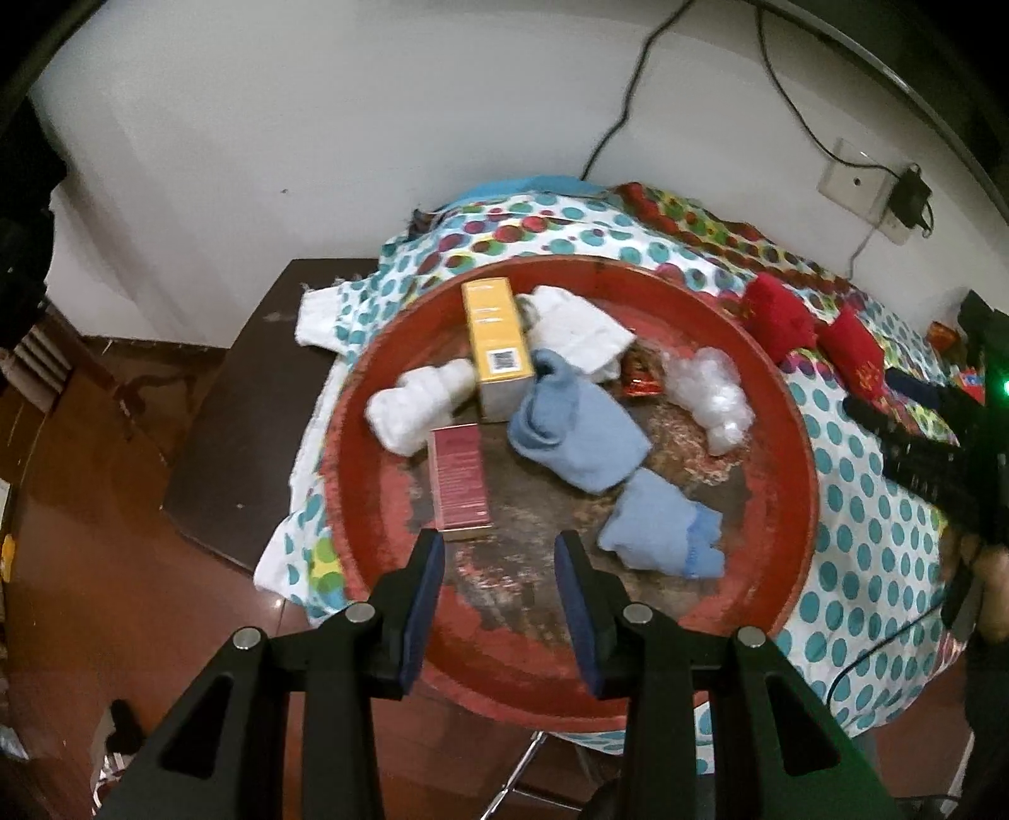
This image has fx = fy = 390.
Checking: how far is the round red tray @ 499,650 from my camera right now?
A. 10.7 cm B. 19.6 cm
B. 19.6 cm
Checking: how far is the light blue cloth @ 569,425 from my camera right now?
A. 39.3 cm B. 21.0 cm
B. 21.0 cm
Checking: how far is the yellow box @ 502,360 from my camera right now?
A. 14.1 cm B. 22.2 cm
B. 22.2 cm
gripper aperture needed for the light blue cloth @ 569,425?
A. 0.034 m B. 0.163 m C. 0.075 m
C. 0.075 m
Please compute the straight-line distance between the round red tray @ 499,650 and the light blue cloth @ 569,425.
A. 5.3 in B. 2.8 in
A. 5.3 in
